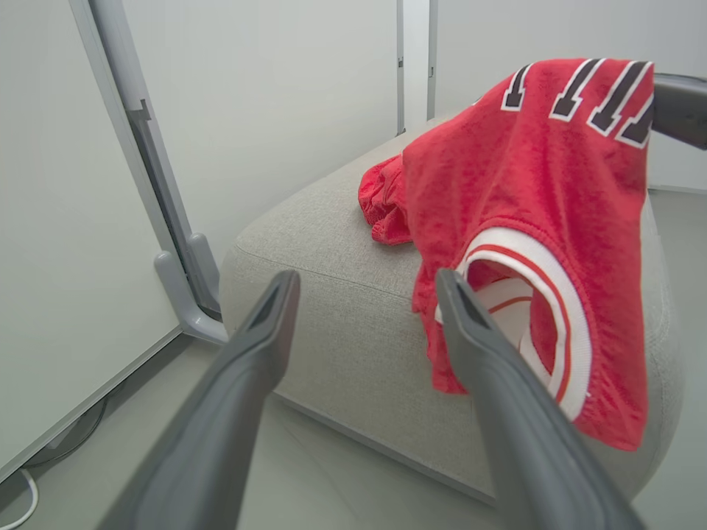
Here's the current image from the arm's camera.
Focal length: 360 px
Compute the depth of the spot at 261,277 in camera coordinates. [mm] 460 mm
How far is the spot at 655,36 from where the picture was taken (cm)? 88 cm
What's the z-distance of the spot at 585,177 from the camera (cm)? 15 cm
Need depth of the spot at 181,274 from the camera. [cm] 75 cm
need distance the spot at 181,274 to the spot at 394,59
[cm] 109 cm
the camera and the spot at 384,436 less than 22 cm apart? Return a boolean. false
